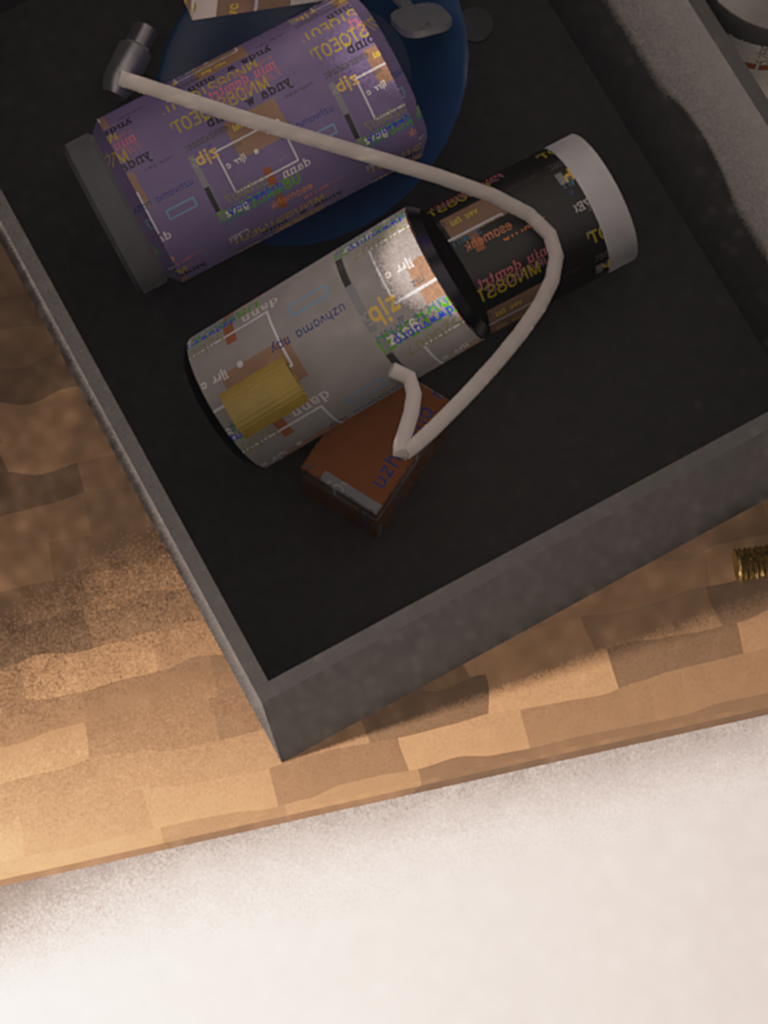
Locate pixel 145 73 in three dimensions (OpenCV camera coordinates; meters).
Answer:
(-0.117, -0.215, 1.131)

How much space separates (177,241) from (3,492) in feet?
0.516

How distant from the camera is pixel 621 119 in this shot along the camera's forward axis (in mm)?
1124

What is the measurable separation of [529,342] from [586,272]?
2.07 inches

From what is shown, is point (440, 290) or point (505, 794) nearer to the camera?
point (440, 290)

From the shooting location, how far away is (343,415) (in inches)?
39.39

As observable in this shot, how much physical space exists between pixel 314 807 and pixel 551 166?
1.022ft

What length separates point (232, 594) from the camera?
1.068m

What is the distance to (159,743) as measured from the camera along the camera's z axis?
105.4 centimetres

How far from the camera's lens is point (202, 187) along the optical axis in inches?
39.54

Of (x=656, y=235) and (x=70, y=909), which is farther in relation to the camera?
(x=70, y=909)

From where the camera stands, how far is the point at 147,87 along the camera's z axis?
982 mm

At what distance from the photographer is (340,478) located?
103.1cm

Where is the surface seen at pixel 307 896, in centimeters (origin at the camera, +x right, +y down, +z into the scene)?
(-5.7, 28.8, 172.6)

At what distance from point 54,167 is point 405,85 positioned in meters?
0.201

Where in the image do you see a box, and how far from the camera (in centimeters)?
(367, 463), 103.2 centimeters

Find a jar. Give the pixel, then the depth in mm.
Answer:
(239,176), 1006 mm

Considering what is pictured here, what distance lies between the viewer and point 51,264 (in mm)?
1107
